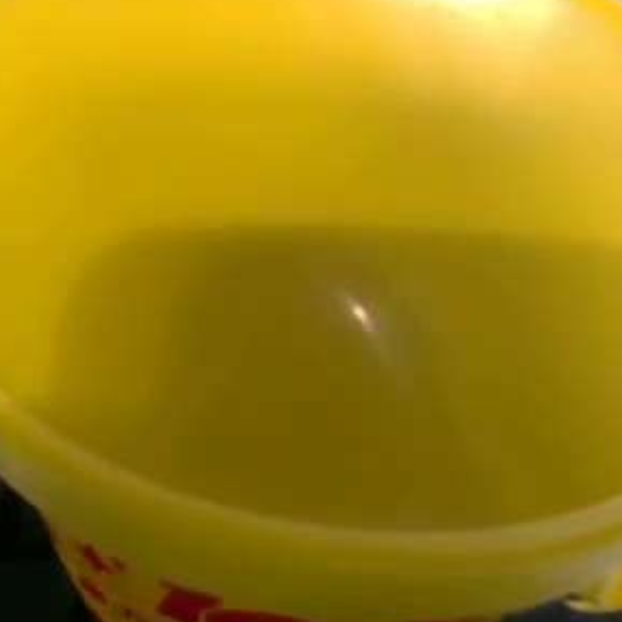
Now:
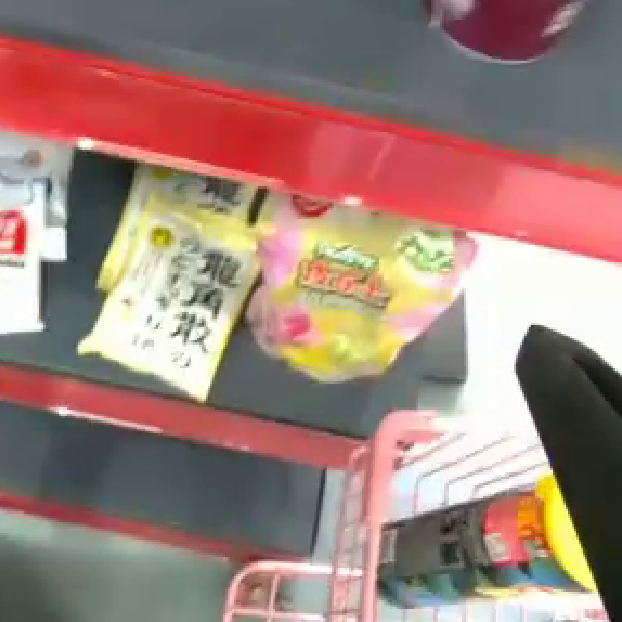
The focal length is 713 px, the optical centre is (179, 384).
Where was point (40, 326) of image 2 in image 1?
out of view
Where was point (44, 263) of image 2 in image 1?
out of view
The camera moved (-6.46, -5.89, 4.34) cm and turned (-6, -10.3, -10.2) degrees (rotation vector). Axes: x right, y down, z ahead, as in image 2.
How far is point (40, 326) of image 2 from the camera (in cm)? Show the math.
Same point in image 1: out of view, so can't triangulate
Estimated depth ≈ 69.2 cm
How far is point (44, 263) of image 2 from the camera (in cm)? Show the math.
Same point in image 1: out of view, so can't triangulate
Estimated depth ≈ 71.8 cm
